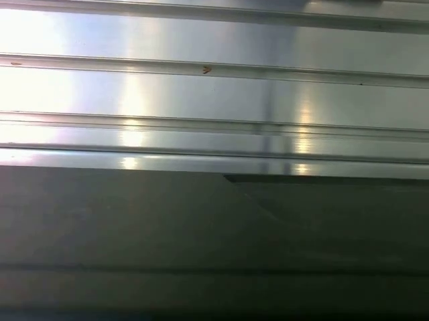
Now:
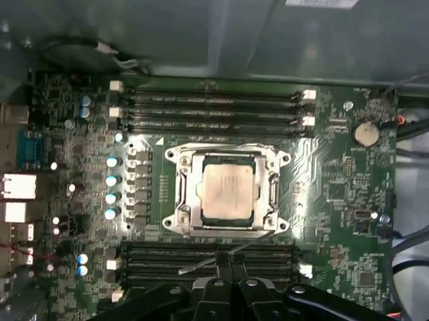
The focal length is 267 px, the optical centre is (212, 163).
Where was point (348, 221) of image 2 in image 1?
out of view
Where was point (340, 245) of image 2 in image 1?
out of view
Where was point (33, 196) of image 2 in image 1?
out of view
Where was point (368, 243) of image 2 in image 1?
out of view
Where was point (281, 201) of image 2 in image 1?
out of view
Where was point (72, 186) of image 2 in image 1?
out of view
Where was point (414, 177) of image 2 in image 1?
out of view
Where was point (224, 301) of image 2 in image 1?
on the gripper
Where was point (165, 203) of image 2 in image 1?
out of view
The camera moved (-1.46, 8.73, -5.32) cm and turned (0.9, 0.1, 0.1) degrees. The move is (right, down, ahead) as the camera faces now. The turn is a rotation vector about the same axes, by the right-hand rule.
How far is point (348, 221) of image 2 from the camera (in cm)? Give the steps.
In image 1: out of view, so can't triangulate
Estimated depth ≈ 22.2 cm
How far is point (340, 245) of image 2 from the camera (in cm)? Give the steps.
In image 1: out of view, so can't triangulate
Estimated depth ≈ 22.2 cm
